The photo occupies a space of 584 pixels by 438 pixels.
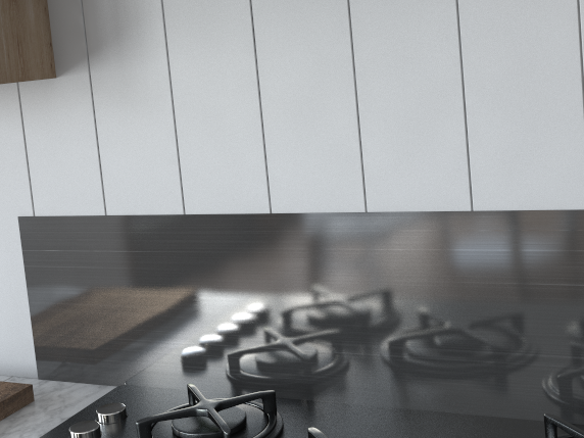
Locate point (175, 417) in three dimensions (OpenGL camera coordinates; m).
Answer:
(-0.17, -0.28, -1.30)

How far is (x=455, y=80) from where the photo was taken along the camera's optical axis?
1226 mm

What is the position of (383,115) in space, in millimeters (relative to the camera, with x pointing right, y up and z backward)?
(129, 146, -1276)

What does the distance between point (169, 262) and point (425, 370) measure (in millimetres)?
438

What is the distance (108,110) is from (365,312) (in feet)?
1.73

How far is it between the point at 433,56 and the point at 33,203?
753 millimetres

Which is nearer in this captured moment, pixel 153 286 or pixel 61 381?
pixel 153 286

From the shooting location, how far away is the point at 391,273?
51.9 inches

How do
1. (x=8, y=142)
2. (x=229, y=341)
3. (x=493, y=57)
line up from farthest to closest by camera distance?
(x=8, y=142) → (x=229, y=341) → (x=493, y=57)

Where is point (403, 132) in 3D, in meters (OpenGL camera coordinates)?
(0.16, 0.12, -1.27)

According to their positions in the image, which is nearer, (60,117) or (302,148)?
(302,148)

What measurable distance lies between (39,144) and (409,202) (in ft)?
2.16

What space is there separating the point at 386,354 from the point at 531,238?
0.91 feet

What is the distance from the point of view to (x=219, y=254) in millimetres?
1429

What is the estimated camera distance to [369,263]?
133cm

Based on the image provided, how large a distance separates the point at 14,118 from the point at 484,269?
0.83 m

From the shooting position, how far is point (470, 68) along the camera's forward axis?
1.21 m

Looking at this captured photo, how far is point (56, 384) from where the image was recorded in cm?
160

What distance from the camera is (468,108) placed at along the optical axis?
1.23 metres

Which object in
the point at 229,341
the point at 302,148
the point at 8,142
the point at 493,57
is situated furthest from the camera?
the point at 8,142

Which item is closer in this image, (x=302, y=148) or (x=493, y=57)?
(x=493, y=57)

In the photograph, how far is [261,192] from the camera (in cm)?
138

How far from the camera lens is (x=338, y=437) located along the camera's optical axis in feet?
4.20
